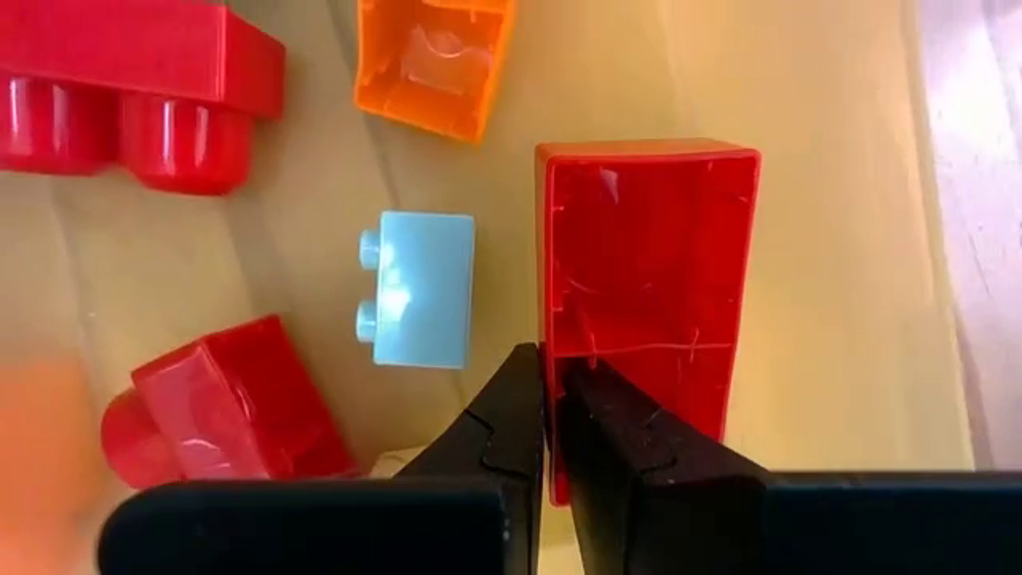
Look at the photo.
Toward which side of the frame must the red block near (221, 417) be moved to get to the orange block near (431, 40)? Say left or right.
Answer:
right
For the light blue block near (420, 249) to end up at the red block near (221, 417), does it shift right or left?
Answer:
left
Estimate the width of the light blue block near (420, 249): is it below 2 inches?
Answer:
yes
